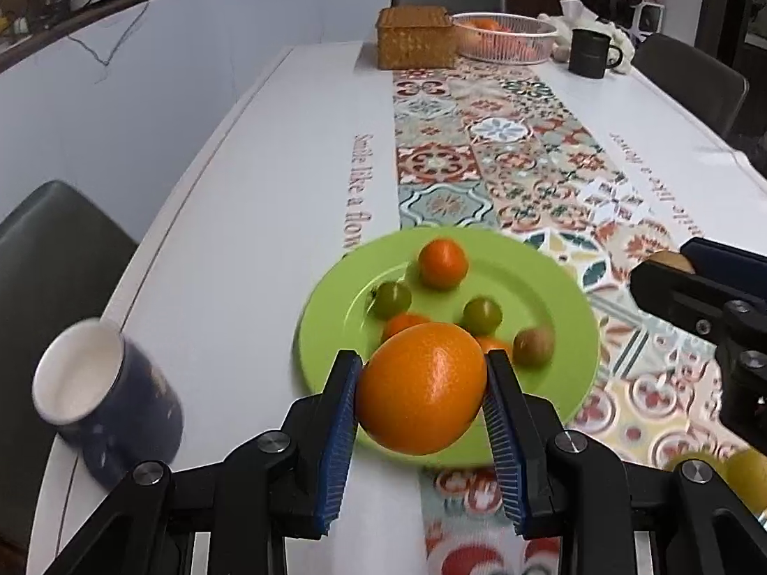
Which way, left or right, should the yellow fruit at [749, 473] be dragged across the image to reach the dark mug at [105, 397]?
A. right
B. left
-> B
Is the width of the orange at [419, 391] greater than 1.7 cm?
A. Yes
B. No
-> A
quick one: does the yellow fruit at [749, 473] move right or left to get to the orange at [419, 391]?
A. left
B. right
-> A
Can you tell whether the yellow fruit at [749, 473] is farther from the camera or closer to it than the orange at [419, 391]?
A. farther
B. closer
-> A
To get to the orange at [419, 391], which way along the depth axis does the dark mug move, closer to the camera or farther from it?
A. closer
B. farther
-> A
